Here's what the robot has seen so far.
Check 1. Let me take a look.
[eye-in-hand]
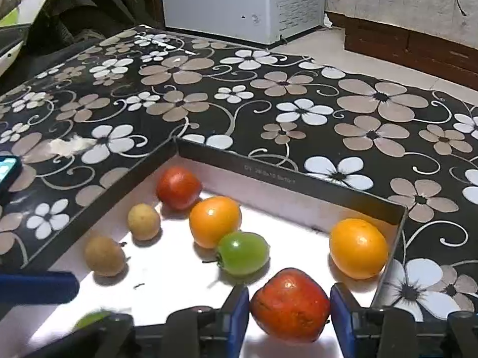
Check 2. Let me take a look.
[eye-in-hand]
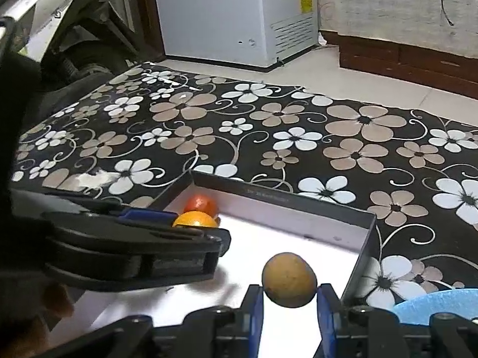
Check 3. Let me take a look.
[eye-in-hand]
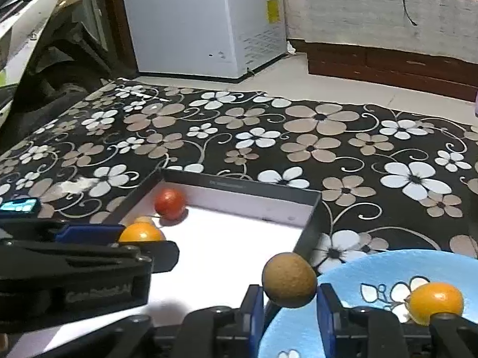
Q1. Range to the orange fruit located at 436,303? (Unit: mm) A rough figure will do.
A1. 227 millimeters

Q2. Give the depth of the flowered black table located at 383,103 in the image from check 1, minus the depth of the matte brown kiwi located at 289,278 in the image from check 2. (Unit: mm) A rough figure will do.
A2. 256 millimeters

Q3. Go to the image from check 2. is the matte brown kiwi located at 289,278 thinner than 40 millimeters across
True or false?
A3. true

